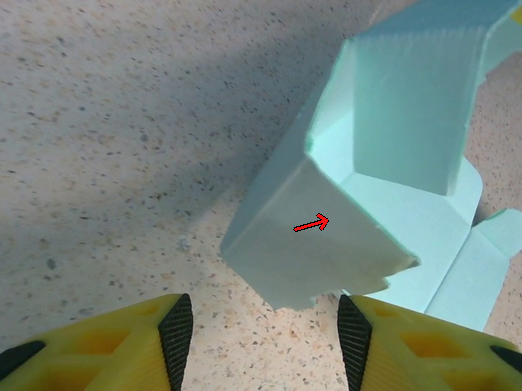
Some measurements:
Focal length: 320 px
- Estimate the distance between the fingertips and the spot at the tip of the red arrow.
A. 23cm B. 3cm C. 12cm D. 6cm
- B
